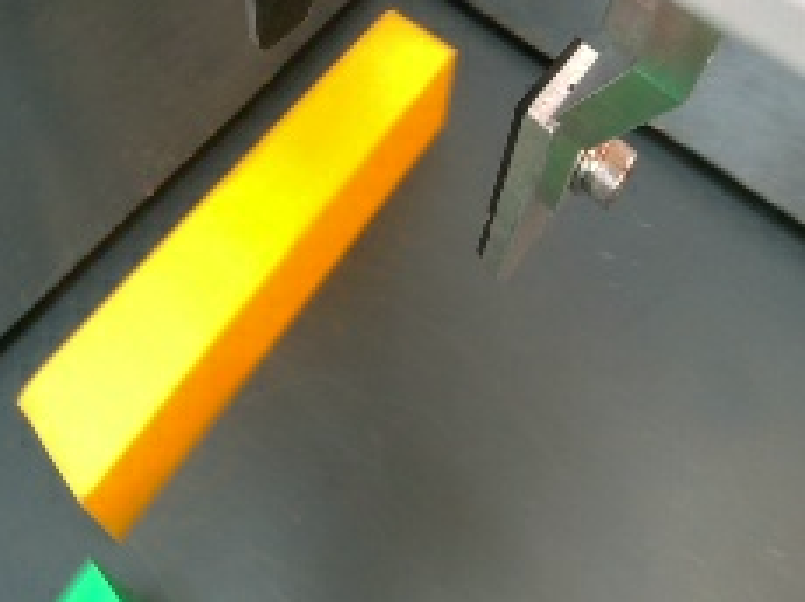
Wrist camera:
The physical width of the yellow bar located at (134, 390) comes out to 5.3 cm.
